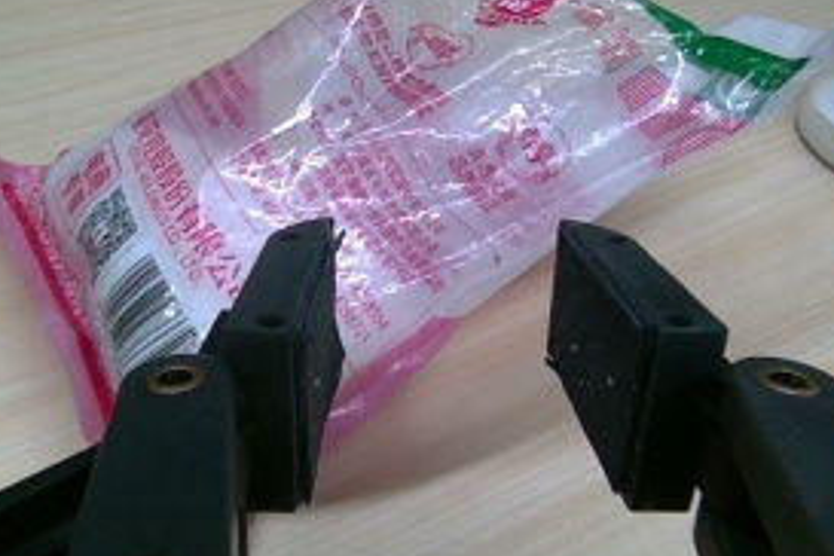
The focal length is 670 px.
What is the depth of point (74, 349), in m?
0.182
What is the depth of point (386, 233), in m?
0.161
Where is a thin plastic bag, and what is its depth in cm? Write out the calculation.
Pixel: (478, 93)
Endpoints: (58, 350), (686, 22)
Size in the image = √((686 - 58)² + (350 - 22)²) = 708 px
Real size ≈ 20.2 cm
Depth = focal length · real size / size in the image = 670 · 20.2 / 708 = 19.1 cm
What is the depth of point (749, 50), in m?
0.180
